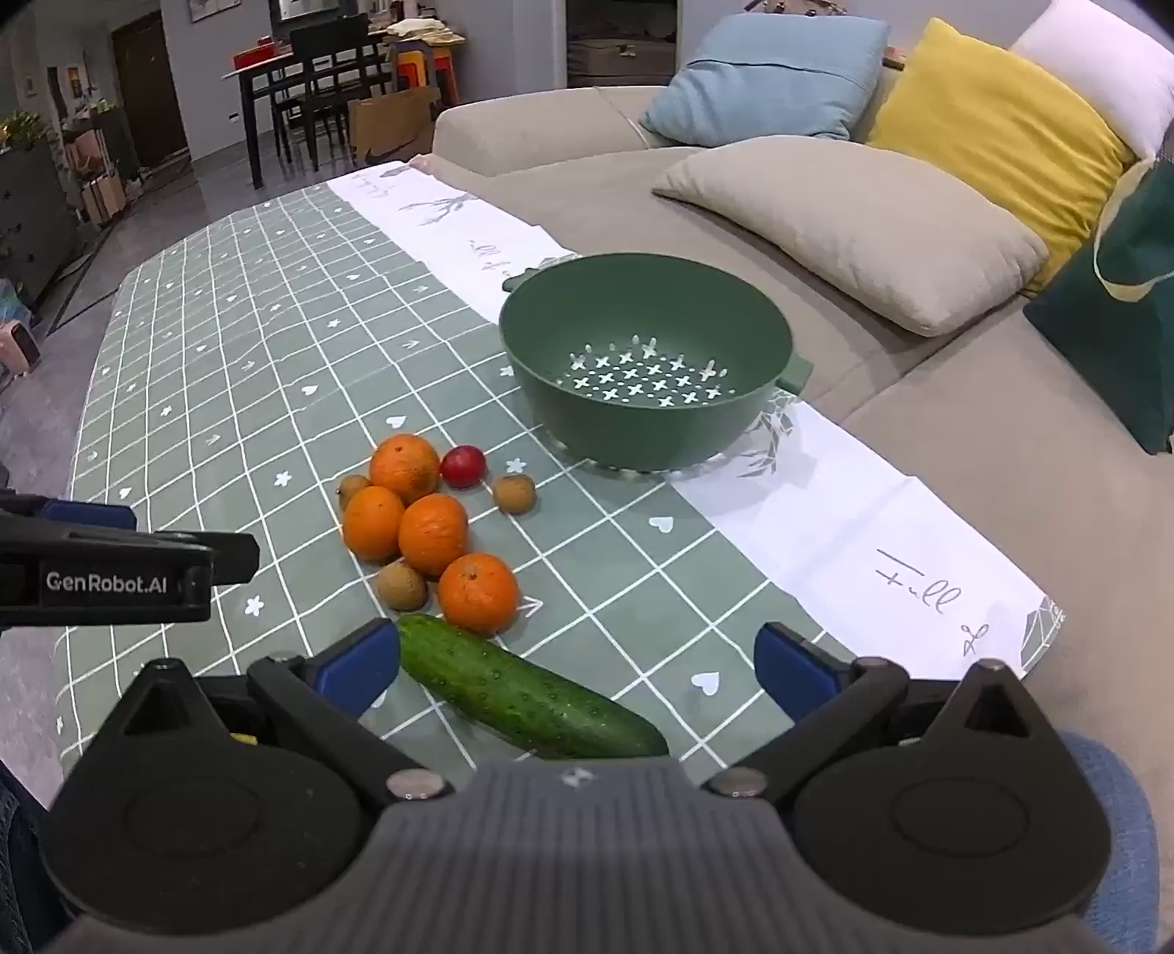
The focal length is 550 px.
camera to the cucumber distance pls
=> 0.236 meters
Depth to the small red fruit, please.
=> 0.348 meters
What distance separates the beige sofa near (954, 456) from the camera?
=> 0.371 meters
At what distance from the camera does the green colander appear?
=> 0.442 meters
What's the grasp width for the small red fruit?
=> 0.030 meters
